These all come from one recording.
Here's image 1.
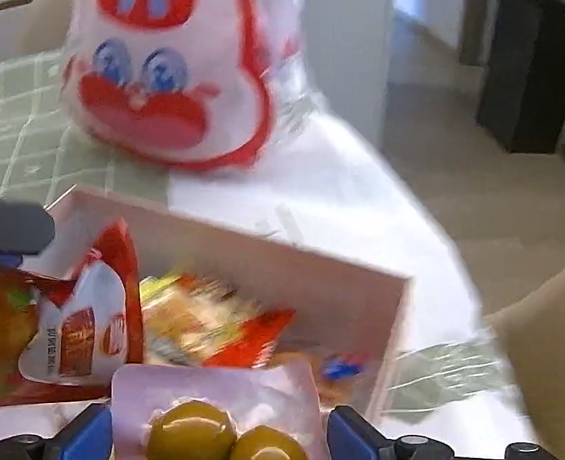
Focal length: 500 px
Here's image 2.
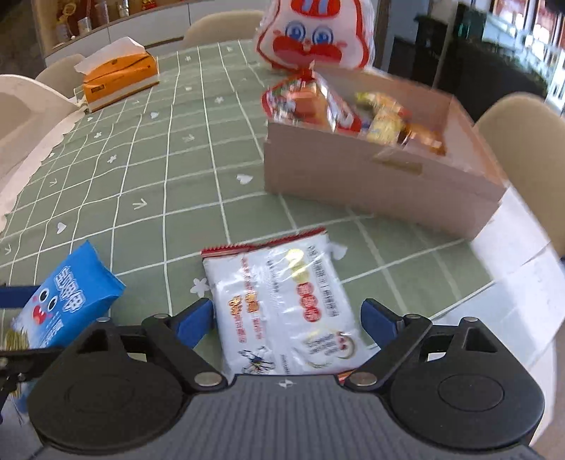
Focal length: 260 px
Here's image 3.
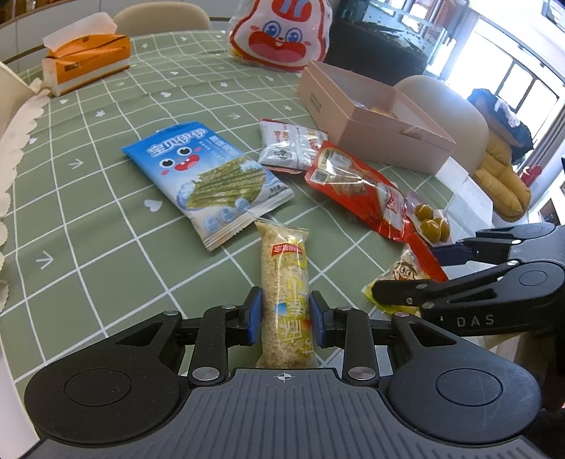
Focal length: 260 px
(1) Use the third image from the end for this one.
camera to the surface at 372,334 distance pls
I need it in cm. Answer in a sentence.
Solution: Looking through the camera, the surface at 372,334 is about 25.0 cm away.
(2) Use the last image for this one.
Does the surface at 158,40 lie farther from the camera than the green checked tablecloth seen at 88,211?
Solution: Yep.
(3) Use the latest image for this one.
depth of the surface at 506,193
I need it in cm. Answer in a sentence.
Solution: The depth at the surface at 506,193 is 144.5 cm.
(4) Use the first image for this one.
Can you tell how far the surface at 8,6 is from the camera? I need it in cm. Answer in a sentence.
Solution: The camera sees the surface at 8,6 at a depth of 112.8 cm.
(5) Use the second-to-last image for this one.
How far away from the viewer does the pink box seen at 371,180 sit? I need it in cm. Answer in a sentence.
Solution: The z-distance from the camera to the pink box seen at 371,180 is 18.8 cm.
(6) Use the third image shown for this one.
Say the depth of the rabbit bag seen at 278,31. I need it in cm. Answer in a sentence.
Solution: The depth of the rabbit bag seen at 278,31 is 42.0 cm.
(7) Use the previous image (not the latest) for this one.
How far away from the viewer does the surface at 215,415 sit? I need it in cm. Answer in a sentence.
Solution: From the lens, the surface at 215,415 is about 4.2 cm away.
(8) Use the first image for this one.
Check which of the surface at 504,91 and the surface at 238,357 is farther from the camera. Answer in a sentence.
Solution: Between the surface at 504,91 and the surface at 238,357, the more distant from the lens is the surface at 504,91.
